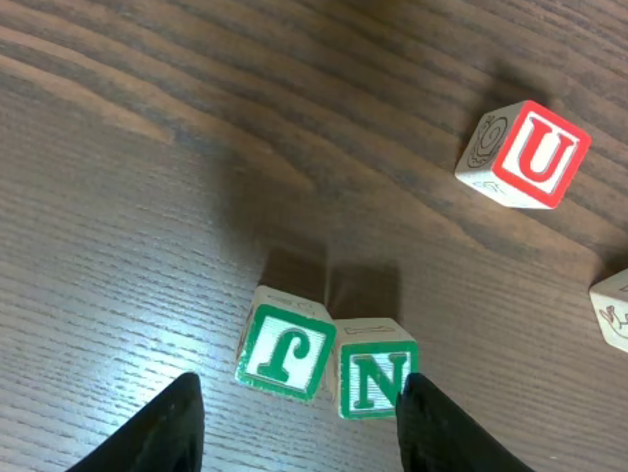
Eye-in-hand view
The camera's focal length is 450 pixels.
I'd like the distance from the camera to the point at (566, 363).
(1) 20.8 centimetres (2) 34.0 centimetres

(1)

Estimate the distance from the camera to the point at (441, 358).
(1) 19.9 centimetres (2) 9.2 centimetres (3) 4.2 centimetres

(1)

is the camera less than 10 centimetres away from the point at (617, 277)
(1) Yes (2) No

(2)

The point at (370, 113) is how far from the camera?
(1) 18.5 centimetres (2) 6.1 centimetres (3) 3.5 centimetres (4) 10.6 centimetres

(1)

